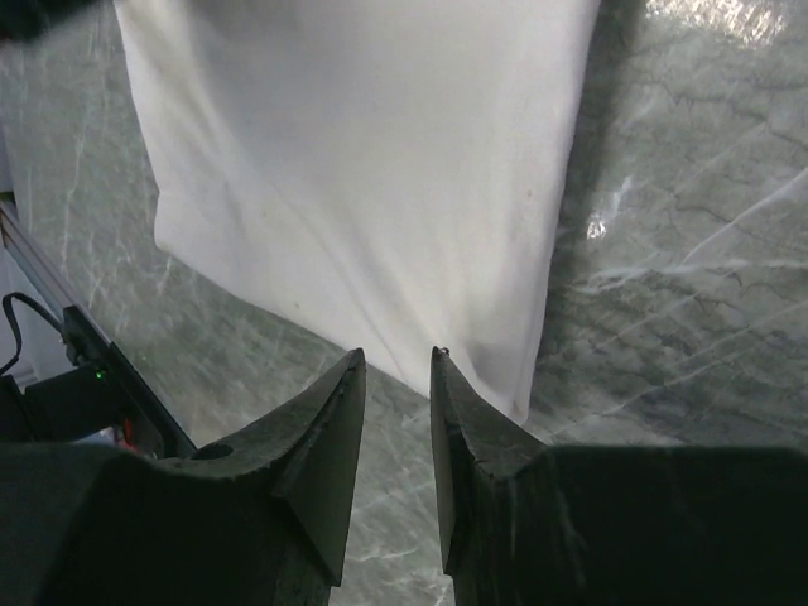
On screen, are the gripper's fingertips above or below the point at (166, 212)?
Below
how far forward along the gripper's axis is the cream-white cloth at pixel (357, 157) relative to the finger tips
Around 8.3 centimeters
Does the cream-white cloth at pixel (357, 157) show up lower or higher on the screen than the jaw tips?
Higher
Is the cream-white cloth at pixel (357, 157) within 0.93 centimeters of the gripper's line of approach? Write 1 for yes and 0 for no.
0
